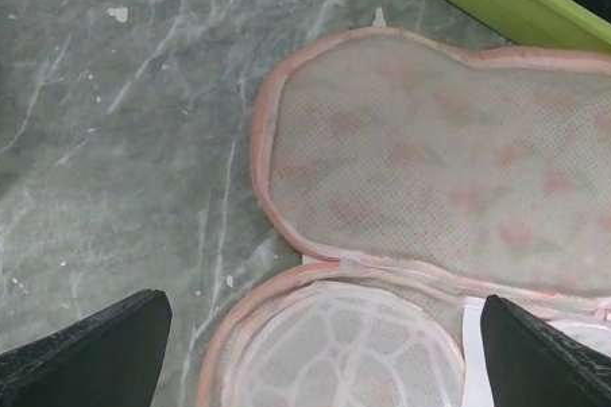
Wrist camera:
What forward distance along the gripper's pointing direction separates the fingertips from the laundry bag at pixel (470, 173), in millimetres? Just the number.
214
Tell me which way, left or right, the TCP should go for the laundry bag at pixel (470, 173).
right
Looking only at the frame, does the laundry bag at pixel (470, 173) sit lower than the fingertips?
no
